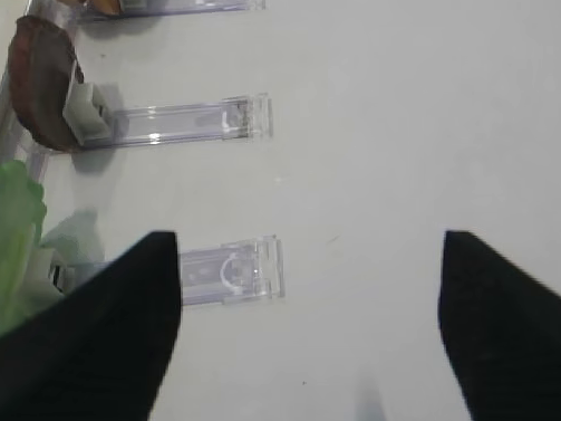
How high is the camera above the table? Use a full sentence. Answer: The lens's height over the table is 31.6 cm.
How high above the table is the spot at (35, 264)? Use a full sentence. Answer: The spot at (35, 264) is 4.5 cm above the table.
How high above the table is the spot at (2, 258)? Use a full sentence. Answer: Relative to the table, the height of the spot at (2, 258) is 6.6 cm.
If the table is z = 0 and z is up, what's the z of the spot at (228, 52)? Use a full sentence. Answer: Measured up from the table, the spot at (228, 52) is at 0.0 cm.
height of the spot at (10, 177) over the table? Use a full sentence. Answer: Relative to the table, the height of the spot at (10, 177) is 7.5 cm.
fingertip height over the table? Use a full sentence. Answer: To bring its tips level with the table, the hand must descend 20.3 cm.
